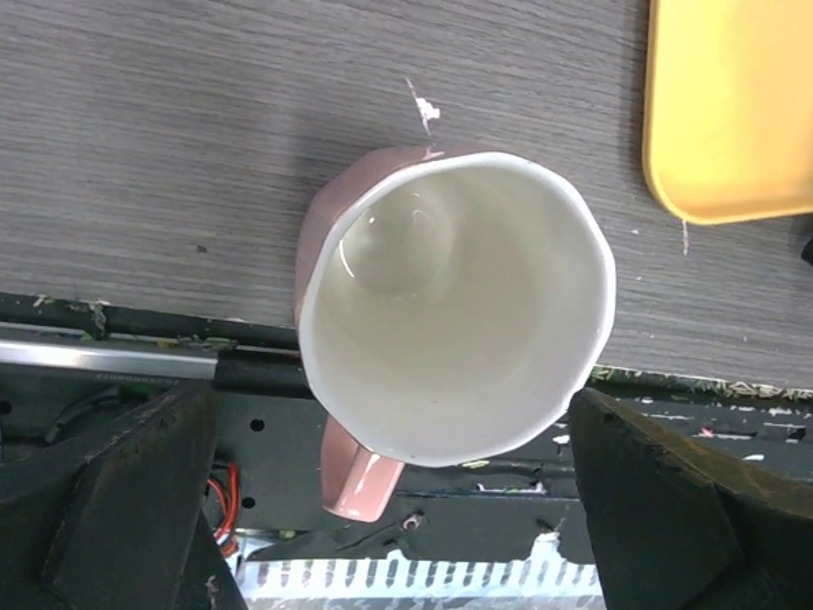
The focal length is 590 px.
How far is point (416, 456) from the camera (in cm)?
15.6
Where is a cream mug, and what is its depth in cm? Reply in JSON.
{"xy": [456, 280], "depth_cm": 25.5}
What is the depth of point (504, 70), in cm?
23.7
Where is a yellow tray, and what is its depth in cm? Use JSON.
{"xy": [809, 116], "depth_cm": 26.8}
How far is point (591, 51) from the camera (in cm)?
24.1
